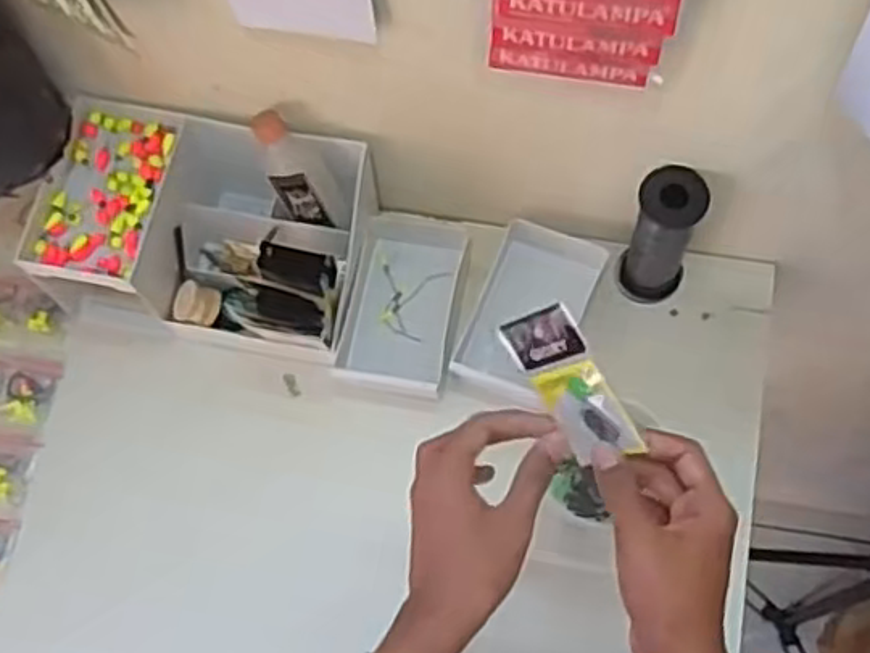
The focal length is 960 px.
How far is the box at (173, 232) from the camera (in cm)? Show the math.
Opposite edges: (35, 192), (356, 262)
Actual span ~ 25.1 cm
Span in pixels = sqrt((356 - 35)**2 + (262 - 192)**2) = 329 px
Depth = focal length * actual span / span in pixels = 960 * 25.1 / 329 = 73.2 cm
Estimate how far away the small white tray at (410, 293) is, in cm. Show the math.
Opposite edges: (419, 217), (386, 386)
Actual span ~ 13.6 cm
Span in pixels = sqrt((419 - 386)**2 + (386 - 217)**2) = 172 px
Depth = focal length * actual span / span in pixels = 960 * 13.6 / 172 = 75.9 cm
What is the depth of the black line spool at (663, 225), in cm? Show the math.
Opposite edges: (684, 166), (639, 301)
Actual span ~ 10.8 cm
Span in pixels = sqrt((684 - 639)**2 + (301 - 166)**2) = 142 px
Depth = focal length * actual span / span in pixels = 960 * 10.8 / 142 = 73.0 cm
